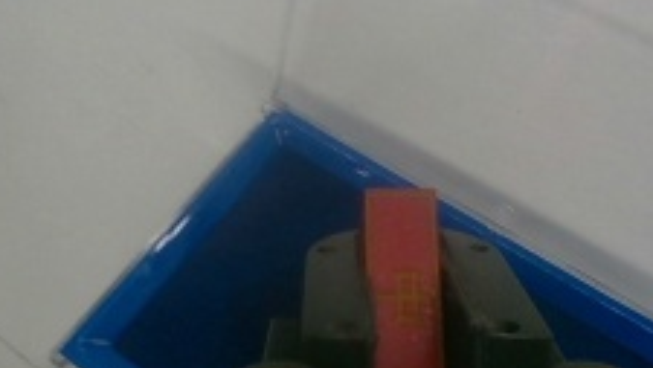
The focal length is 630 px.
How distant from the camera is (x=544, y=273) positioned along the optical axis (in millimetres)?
145

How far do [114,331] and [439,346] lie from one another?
8.6 centimetres

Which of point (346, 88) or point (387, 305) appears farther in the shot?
point (346, 88)

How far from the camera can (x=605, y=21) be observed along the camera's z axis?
0.21 meters

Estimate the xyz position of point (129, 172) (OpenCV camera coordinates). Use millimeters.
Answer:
(-56, -3, 183)

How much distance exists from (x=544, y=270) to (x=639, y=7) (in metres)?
0.12

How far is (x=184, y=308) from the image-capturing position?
145 mm

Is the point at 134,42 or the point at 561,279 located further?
the point at 134,42

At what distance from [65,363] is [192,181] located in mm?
62

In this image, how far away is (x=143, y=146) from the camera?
188 millimetres

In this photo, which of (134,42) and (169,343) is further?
(134,42)

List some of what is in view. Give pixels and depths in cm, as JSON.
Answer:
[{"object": "red card", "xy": [404, 308], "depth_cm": 8.9}, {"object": "box", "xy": [207, 282], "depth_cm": 14.9}]

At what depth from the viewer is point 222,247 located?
0.504 feet

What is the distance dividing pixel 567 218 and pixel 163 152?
116mm

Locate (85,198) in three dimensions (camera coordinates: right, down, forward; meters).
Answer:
(-0.068, 0.004, 0.179)

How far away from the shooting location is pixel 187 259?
0.498 ft

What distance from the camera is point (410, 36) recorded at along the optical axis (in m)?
0.21

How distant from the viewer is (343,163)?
0.16 m
